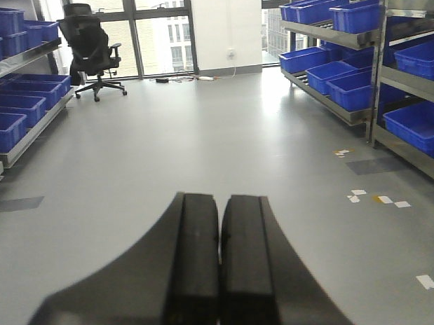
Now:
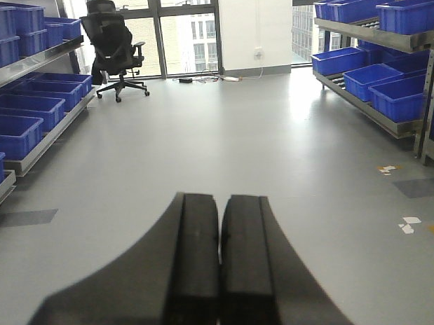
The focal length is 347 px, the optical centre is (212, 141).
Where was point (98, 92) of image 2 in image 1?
[76, 93]
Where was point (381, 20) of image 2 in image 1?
[334, 21]
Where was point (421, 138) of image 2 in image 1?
[371, 124]
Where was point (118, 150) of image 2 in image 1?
[98, 144]
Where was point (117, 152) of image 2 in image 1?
[98, 146]
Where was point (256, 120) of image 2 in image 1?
[228, 115]
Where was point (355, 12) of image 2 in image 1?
[315, 15]
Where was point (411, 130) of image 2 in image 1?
[362, 118]
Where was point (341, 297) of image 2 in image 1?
hidden
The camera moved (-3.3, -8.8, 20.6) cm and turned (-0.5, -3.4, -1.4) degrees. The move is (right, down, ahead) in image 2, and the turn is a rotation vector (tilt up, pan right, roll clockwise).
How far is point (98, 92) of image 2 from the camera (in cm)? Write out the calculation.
In image 1: (76, 93)
Lens distortion: small
Corrected for the turn = (76, 93) rotated by (0.5, 3.4, 1.4) degrees = (100, 88)
Shift in y = 88 - 92 = -4 px, too small to triangulate
Depth ~ 410.0 cm
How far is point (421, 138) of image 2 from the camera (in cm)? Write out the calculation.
In image 1: (371, 124)
Lens distortion: small
Corrected for the turn = (371, 124) rotated by (0.5, 3.4, 1.4) degrees = (397, 125)
Shift in x = 397 - 421 = -24 px
Pixels from centre = 397 - 212 = 185 px
Depth = (focal length * move right - pixels from centre * move ahead) / shift = (347 * (-3.3) - 185 * 20.6) / (-24) = (-1145.1 - 3811) / (-24) = -4956.1 / (-24) = 206.5 cm
